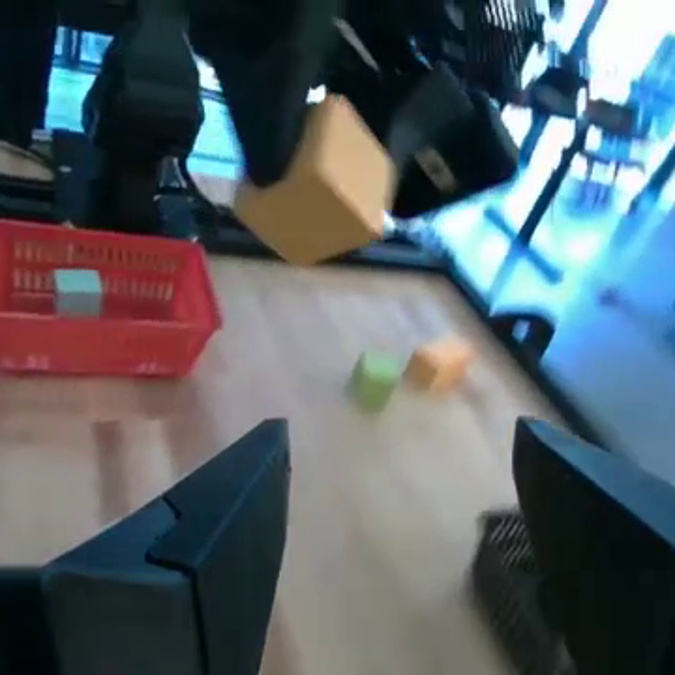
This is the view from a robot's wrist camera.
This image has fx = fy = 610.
- If the two vertical halves of the frame changed places, would the small cube seen at (441, 359) be found to the left of the centre line?
- yes
- If a robot misplaced the orange block seen at (312, 214) onto the small cube seen at (441, 359)'s location, which direction in the image fixes it, right or left?
- left
